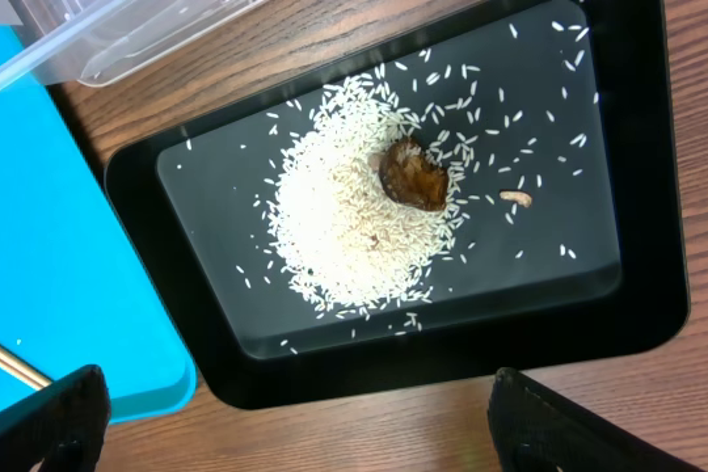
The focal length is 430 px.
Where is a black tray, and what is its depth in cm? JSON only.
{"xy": [557, 310], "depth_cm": 25.4}
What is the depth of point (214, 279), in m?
0.298
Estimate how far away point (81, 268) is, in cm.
31.8
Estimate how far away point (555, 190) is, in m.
0.230
